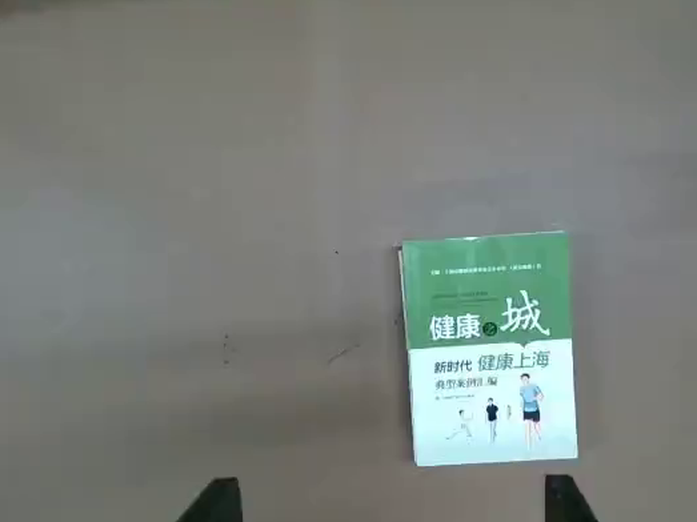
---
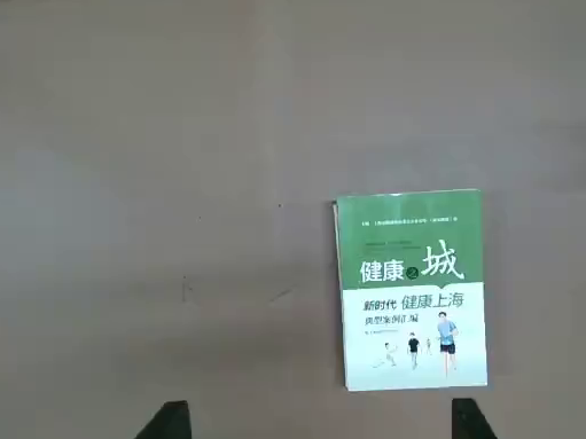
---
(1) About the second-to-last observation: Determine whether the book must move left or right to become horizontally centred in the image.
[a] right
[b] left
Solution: [b] left
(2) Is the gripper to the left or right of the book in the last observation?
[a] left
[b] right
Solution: [a] left
